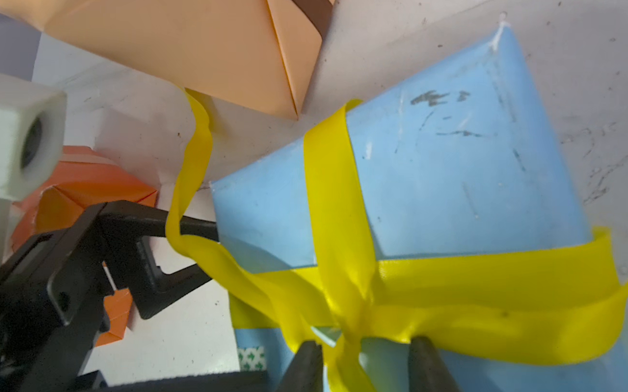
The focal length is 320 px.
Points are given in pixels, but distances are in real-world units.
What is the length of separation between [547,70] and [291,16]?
0.139m

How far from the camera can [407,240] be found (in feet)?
0.322

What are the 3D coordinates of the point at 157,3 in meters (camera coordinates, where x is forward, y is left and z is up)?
(0.137, 0.062, 0.073)

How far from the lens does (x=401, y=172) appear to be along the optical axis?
100 millimetres

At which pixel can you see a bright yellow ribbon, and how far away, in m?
(335, 190), 0.112 m

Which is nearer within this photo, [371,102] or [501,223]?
[501,223]

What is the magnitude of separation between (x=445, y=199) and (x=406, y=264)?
22 mm

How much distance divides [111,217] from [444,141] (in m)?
0.174

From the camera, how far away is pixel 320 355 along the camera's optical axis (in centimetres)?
9.5

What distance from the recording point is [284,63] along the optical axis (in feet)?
0.641

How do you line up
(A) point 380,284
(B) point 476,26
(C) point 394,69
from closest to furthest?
(A) point 380,284 → (B) point 476,26 → (C) point 394,69

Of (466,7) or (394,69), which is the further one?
(394,69)

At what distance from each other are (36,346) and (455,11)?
0.234 meters

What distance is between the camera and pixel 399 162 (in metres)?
0.100

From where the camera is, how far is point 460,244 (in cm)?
8.9

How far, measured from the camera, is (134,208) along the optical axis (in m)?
0.198

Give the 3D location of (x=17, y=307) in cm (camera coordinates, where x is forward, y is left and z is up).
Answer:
(13.9, 10.7, -3.7)

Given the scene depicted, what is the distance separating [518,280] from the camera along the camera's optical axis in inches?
3.14
